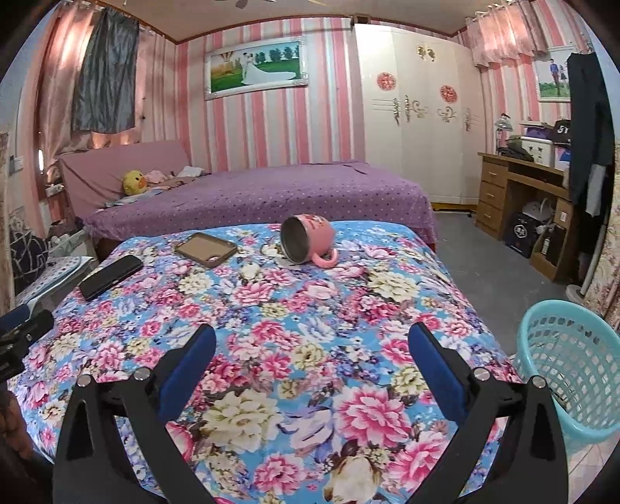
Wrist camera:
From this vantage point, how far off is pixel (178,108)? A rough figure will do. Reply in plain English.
Pixel (178,108) lies at roughly 8 feet from the camera.
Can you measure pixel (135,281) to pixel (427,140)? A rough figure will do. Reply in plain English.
The vector from pixel (135,281) to pixel (427,140) has a length of 9 feet.
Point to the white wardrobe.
(414,116)
